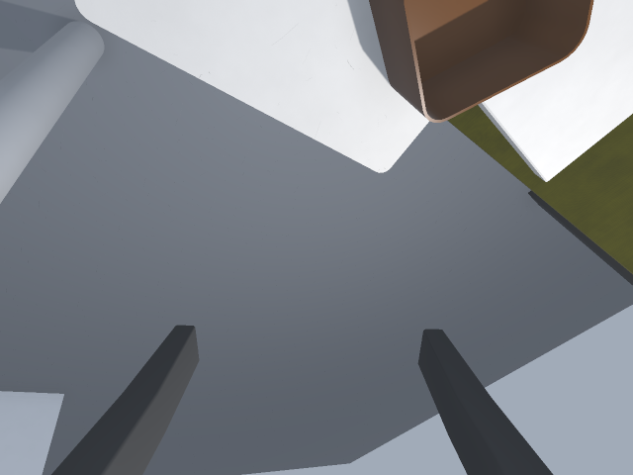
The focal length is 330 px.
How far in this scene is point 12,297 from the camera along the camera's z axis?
137.3cm

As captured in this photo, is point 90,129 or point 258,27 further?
point 90,129

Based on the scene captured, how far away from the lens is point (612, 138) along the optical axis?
0.55 m

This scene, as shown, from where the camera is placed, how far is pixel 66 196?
113.7cm

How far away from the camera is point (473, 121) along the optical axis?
777mm

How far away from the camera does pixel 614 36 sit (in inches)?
13.77

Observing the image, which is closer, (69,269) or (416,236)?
(69,269)

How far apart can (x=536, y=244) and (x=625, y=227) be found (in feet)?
6.17

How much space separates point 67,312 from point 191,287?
0.55 m

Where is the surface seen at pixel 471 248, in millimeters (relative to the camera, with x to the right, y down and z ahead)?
(921, 68, 1973)

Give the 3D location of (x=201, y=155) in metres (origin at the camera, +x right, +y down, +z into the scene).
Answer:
(-0.402, -0.285, 1.158)

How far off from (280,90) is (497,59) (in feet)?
0.65

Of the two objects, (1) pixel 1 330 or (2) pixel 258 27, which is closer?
(2) pixel 258 27

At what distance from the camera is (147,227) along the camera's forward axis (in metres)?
1.30

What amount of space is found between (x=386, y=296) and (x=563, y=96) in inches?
70.92

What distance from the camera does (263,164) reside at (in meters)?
1.24

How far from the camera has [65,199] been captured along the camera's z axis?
1143 mm

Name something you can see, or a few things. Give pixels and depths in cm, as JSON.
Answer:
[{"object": "bin", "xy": [472, 47], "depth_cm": 31.4}]
